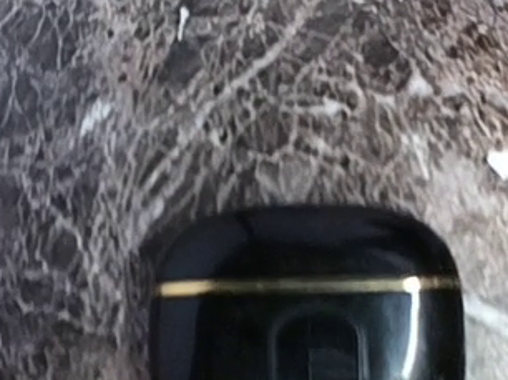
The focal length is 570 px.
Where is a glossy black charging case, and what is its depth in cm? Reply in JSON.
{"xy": [306, 337], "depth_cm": 8.3}
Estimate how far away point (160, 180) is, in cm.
11.4
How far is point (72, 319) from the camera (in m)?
0.11
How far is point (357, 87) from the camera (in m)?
0.12
